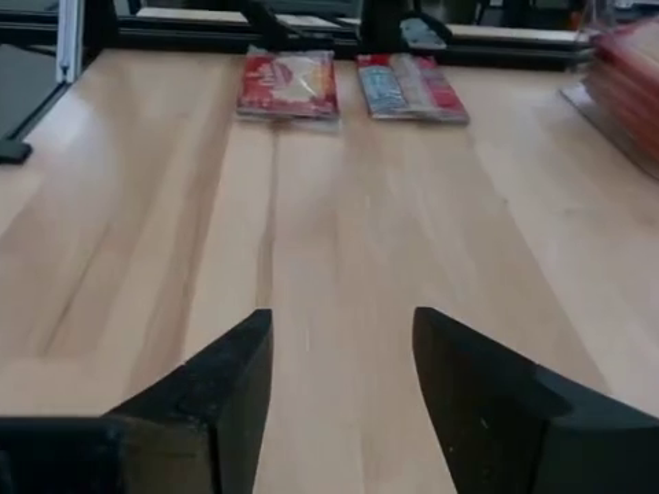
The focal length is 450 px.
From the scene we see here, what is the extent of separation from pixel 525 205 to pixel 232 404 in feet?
1.165

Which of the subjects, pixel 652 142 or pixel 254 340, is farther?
pixel 652 142

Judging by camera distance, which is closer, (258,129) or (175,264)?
(175,264)

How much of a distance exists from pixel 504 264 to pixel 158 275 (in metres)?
0.232

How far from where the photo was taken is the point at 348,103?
0.485 metres

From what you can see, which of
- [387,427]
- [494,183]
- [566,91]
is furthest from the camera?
[566,91]

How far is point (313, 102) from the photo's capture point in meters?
0.451

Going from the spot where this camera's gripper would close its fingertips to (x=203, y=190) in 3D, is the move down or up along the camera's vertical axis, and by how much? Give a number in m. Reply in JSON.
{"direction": "up", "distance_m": 0.064}

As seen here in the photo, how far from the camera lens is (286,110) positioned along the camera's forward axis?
433mm

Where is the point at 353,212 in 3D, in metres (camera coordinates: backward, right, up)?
(-0.343, 0.018, 0.027)

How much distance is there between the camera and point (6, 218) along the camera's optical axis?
0.301 metres

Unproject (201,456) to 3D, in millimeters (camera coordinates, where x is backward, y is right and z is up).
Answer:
(-53, -16, -26)

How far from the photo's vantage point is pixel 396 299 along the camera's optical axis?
0.924ft

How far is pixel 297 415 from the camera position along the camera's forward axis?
0.717 feet

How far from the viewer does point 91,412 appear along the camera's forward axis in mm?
207

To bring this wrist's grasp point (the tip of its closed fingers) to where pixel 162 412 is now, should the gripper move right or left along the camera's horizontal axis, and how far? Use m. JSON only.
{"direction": "left", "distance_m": 0.025}

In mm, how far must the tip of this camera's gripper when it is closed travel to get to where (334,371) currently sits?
138

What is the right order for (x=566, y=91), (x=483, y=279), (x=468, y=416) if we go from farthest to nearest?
1. (x=566, y=91)
2. (x=483, y=279)
3. (x=468, y=416)

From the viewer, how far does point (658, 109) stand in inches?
16.05

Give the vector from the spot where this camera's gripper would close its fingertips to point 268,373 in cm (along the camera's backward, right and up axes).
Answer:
(1.5, -1.6, -0.8)

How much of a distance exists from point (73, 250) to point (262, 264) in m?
0.127

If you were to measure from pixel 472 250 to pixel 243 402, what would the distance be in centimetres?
27.6

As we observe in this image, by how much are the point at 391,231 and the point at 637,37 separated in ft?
1.073

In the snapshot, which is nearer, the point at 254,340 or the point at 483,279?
the point at 254,340

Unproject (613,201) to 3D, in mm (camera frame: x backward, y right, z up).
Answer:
(-388, 237, 38)

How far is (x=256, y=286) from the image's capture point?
279 mm

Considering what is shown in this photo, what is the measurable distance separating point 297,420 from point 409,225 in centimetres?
17.5
